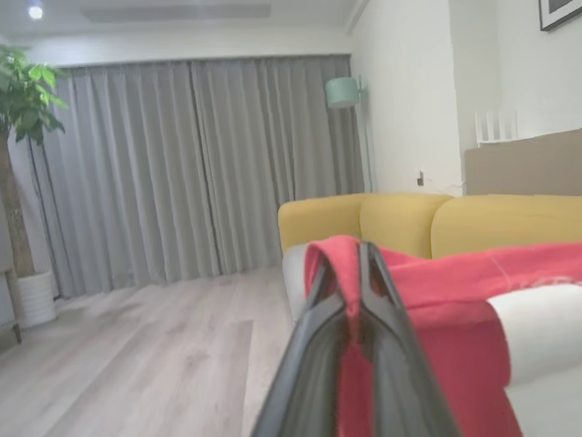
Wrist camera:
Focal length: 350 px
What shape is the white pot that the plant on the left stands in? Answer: The pot is roughly cylindrical.
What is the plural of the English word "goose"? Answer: The plural of "goose" is "geese".
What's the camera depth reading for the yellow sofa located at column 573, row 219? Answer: 0.73 metres.
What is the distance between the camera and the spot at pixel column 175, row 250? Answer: 3.53 metres.
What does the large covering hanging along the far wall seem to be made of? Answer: It seems to be made of fabric.
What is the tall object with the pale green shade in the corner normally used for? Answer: Lighting the room
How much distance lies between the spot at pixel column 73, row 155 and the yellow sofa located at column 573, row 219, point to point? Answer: 3.76 metres.
